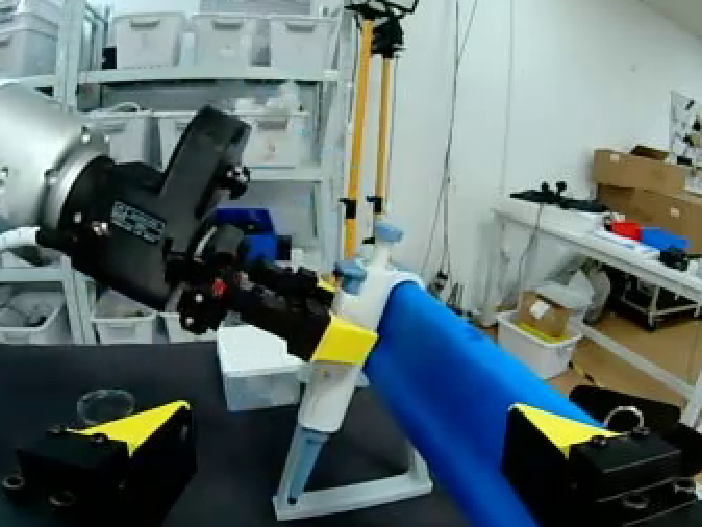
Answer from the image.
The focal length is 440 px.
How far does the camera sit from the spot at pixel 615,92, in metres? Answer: 2.832 m
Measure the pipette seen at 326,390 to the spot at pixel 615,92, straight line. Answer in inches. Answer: 142.0 in
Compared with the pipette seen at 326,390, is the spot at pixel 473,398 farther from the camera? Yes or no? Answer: No
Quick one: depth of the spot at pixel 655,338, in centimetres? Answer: 246.4 cm
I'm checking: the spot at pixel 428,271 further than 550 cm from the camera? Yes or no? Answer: No
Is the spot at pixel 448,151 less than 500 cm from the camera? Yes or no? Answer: Yes
